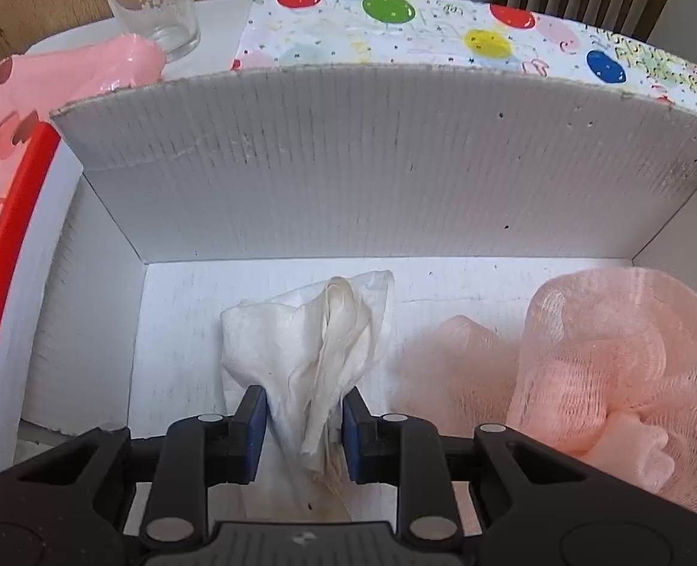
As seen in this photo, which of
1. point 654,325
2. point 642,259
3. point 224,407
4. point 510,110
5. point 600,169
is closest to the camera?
point 654,325

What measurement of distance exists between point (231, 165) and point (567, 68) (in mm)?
285

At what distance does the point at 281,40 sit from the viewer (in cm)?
29.1

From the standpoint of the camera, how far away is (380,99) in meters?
0.14

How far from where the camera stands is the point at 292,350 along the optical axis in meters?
0.14

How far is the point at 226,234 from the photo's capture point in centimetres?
19.3

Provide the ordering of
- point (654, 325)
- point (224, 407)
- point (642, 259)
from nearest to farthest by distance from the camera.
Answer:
point (654, 325) → point (224, 407) → point (642, 259)

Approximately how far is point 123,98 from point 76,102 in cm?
1.8

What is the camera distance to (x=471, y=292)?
0.683ft

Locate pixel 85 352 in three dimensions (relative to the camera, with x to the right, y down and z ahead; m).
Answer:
(-0.097, 0.026, 0.145)

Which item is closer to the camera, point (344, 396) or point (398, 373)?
point (344, 396)

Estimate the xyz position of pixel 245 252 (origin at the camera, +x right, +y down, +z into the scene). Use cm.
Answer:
(-4.8, -1.4, 20.6)

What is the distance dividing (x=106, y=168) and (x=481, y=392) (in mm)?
178

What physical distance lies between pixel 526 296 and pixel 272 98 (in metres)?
0.15

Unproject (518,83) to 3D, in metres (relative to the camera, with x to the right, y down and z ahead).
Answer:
(0.056, -0.064, 0.128)

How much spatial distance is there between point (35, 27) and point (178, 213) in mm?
362

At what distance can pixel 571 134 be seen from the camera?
0.473ft

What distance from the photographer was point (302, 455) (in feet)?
0.42

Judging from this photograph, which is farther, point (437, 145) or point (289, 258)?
point (289, 258)

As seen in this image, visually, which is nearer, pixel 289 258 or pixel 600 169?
pixel 600 169

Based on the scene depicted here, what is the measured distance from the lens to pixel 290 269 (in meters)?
0.21

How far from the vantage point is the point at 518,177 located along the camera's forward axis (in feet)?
0.54

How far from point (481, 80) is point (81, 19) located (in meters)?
0.40
